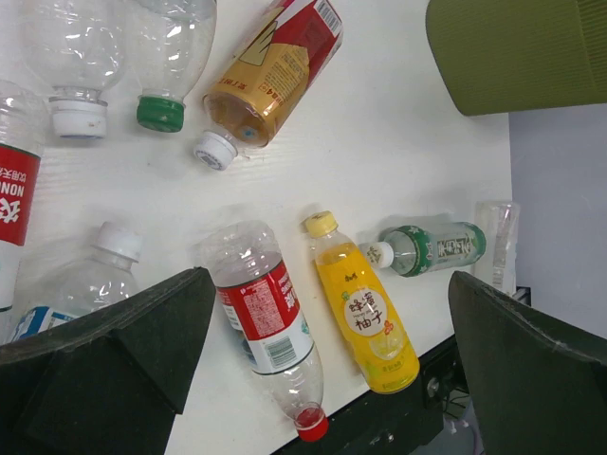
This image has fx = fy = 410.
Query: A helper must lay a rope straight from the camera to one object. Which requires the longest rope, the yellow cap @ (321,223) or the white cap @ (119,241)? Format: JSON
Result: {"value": "the yellow cap"}
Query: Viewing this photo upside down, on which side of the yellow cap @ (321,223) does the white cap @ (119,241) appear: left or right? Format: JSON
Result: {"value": "right"}
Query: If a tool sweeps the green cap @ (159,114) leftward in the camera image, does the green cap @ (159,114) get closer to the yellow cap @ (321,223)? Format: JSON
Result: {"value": "no"}
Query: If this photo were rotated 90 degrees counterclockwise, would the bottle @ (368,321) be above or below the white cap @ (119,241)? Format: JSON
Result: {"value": "above"}
